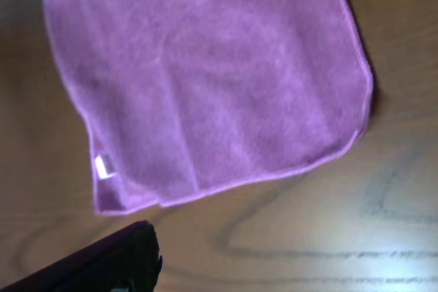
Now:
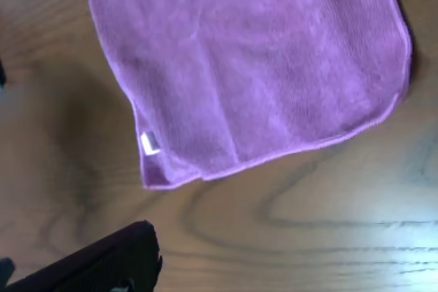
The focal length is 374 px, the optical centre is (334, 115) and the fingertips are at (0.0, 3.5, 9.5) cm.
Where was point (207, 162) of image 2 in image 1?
[165, 188]
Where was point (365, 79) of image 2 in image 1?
[328, 113]
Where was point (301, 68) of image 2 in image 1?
[265, 98]
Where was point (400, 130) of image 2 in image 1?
[360, 163]
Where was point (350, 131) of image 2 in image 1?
[311, 163]
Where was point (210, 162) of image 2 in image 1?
[169, 188]
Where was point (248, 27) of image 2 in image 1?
[214, 55]
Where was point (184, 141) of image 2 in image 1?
[142, 166]
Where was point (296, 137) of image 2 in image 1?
[258, 166]
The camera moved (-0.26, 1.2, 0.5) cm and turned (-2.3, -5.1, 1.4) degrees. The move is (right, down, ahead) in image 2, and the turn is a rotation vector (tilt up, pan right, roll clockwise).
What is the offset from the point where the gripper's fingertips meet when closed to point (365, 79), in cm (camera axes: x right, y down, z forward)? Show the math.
In image 1: (328, 113)
Lens distortion: small
With the camera's turn undone = (328, 113) rotated by (2.3, 5.1, -1.4) degrees = (361, 98)
Parallax in y = 98 - 79 = 19 px
Pixels from centre = 98 - 115 = -17 px
Depth = (focal length × move down - pixels from centre × move ahead) / parallax = (374 × 1.2 - (-17) × 0.5) / 19 = (448.8 - (-8.5)) / 19 = 457.3 / 19 = 24.1 cm
Right of the camera = (x - centre x) × depth / focal length = (365 - 334) × 24.1 / 374 = 2.0 cm
Down from the camera = (y - centre y) × depth / focal length = (79 - 115) × 24.1 / 374 = -2.3 cm
Offset = (right, down, depth) - fingertips = (2.0, -2.3, 24.1) - (0.0, 3.5, 9.5) = (2.0, -5.8, 14.6) cm
Would the fingertips close on that exact spot? no
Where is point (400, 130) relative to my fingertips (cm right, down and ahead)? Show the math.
In image 1: (360, 163)
Lens distortion: small
With the camera's turn undone = (360, 163) rotated by (2.3, 5.1, -1.4) degrees = (395, 147)
Parallax in y = 147 - 130 = 17 px
Pixels from centre = 147 - 115 = 32 px
Depth = (focal length × move down - pixels from centre × move ahead) / parallax = (374 × 1.2 - 32 × 0.5) / 17 = (448.8 - 16) / 17 = 432.8 / 17 = 25.5 cm
Right of the camera = (x - centre x) × depth / focal length = (400 - 334) × 25.5 / 374 = 4.5 cm
Down from the camera = (y - centre y) × depth / focal length = (130 - 115) × 25.5 / 374 = 1.0 cm
Offset = (right, down, depth) - fingertips = (4.5, 1.0, 25.5) - (0.0, 3.5, 9.5) = (4.5, -2.5, 16.0) cm
Would the fingertips close on that exact spot? no
